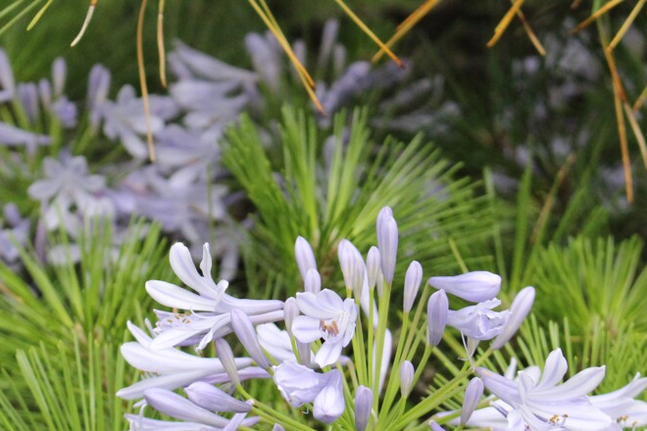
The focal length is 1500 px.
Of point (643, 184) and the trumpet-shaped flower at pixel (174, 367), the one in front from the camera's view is the trumpet-shaped flower at pixel (174, 367).
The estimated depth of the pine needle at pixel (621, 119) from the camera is 60.7 cm.
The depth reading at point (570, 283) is 58.3 cm.
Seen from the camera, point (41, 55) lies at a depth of 79.4 cm.
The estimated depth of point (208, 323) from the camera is 44.4 cm.
